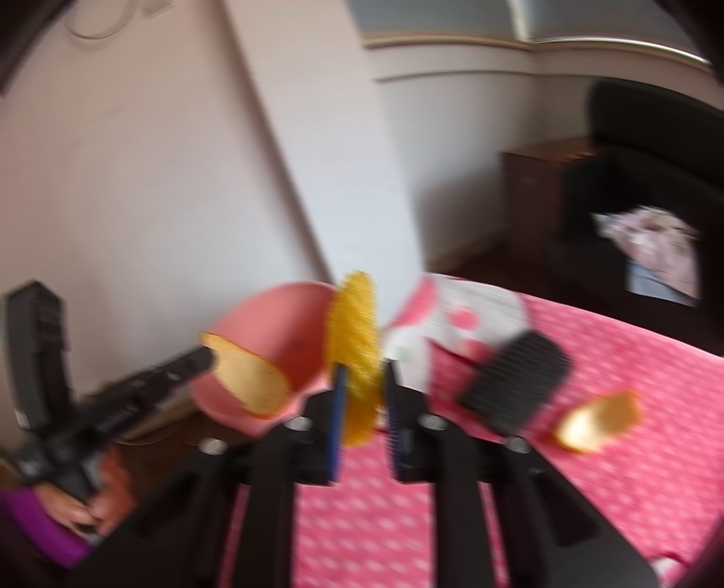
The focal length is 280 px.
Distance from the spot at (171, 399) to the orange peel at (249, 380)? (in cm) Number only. 105.4
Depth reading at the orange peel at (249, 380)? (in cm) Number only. 19.4
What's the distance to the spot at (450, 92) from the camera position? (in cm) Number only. 80.5
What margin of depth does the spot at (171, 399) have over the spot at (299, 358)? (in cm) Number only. 42.5
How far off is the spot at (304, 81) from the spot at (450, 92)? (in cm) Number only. 62.8
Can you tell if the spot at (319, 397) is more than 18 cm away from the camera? No.
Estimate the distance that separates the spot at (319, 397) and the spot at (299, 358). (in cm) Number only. 39.3
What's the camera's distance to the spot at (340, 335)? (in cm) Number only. 13.1
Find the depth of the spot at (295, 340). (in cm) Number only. 45.2
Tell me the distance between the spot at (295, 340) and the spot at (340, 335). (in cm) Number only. 34.1
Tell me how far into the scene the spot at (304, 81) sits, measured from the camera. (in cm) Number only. 48.6
